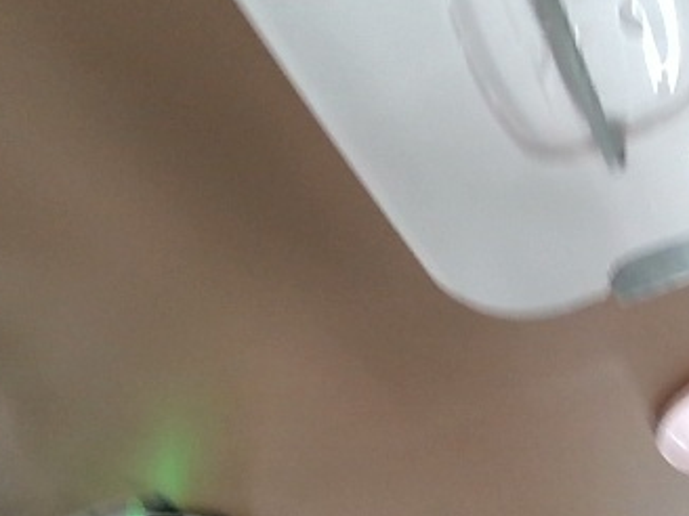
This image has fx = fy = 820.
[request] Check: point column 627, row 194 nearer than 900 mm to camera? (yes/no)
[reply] yes
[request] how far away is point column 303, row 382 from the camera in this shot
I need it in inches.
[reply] Somewhere near 29.3 in.
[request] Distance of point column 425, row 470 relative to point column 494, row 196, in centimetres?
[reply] They're about 52.9 cm apart.
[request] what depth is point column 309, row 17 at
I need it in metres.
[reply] About 0.327 m from the camera.
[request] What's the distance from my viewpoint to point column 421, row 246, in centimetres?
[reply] It's 41.5 cm away.
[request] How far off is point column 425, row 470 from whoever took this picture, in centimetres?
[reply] The depth is 85.2 cm.
